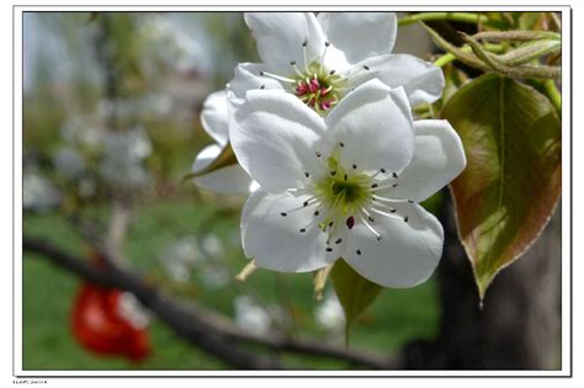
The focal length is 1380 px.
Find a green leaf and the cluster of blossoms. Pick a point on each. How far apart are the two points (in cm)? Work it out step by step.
Green leaf: pixel (504, 170), depth: about 25.8 cm
Cluster of blossoms: pixel (334, 148), depth: about 25.3 cm
Offset across the image: about 3.2 cm
Depth offset = 25.8 - 25.3 = 0.5 cm
Straight-line distance = sqrt(offset across the image^2 + depth offset^2) = sqrt(3.2^2 + 0.5^2) = 3.2 cm
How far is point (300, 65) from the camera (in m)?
0.26
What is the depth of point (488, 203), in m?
0.26
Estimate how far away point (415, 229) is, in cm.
25.5
